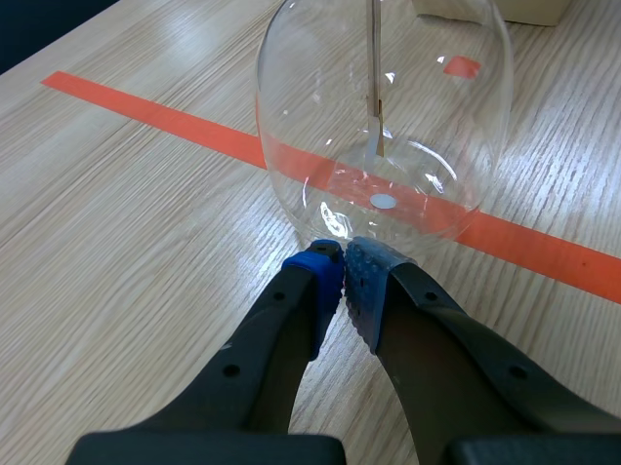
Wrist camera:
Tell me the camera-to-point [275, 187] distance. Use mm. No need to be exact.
204 mm
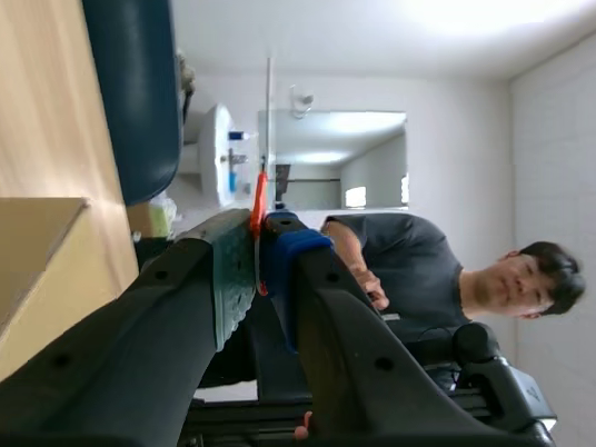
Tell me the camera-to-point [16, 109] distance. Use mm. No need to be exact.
327 mm
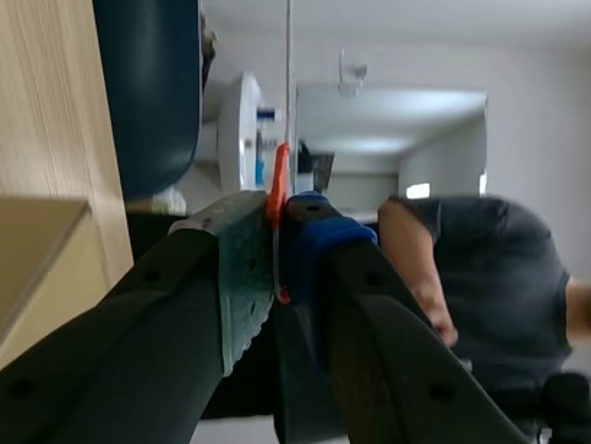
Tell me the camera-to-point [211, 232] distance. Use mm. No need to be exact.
100 mm
